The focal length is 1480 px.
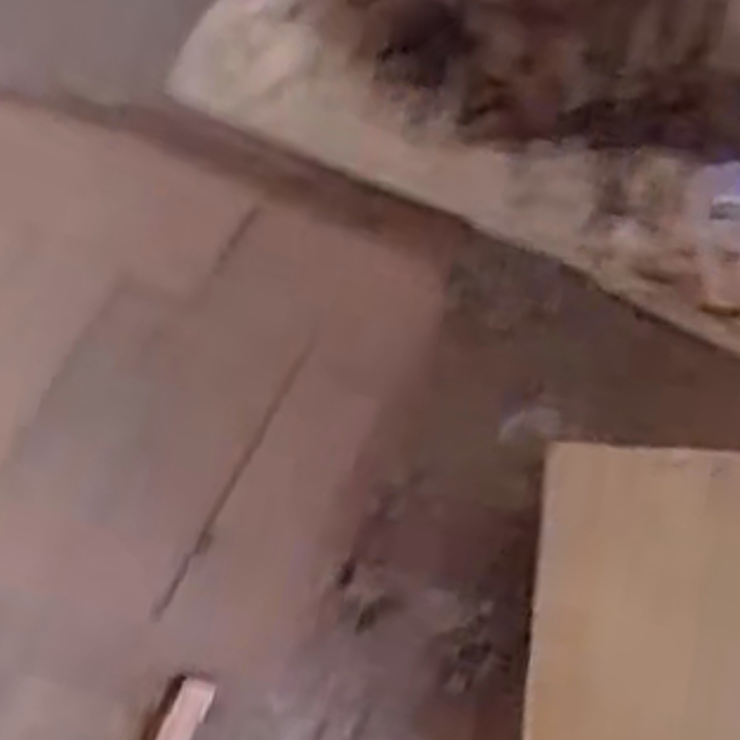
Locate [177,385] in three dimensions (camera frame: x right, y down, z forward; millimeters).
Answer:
(-196, 15, 1539)

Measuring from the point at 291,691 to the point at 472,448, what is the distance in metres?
0.31

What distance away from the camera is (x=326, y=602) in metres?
1.47

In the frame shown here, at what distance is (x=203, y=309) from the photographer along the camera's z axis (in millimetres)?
1562

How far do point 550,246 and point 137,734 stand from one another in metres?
0.67

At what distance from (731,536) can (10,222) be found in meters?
0.79

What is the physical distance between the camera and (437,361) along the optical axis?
1.57 meters

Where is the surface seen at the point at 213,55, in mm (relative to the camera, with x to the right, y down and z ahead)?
(-179, -361, 1700)

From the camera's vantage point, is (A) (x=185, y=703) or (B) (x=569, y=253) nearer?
(A) (x=185, y=703)

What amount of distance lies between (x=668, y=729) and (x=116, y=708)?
0.53 metres

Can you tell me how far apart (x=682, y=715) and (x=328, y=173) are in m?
0.69

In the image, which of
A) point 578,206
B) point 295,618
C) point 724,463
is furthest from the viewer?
point 578,206

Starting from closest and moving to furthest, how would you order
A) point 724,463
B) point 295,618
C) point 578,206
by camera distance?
1. point 724,463
2. point 295,618
3. point 578,206

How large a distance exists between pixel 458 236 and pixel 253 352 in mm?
262

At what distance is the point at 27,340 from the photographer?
1533 mm

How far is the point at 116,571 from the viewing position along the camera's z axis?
58.93 inches

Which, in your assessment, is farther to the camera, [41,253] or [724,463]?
[41,253]

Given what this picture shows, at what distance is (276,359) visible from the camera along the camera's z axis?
155.8cm

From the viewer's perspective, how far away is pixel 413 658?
4.759 feet

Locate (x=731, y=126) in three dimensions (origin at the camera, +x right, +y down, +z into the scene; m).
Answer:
(0.388, -0.262, 1.559)

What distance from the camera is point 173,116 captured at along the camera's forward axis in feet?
5.35

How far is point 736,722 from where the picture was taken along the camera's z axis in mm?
1347

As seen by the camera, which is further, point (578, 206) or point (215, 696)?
point (578, 206)
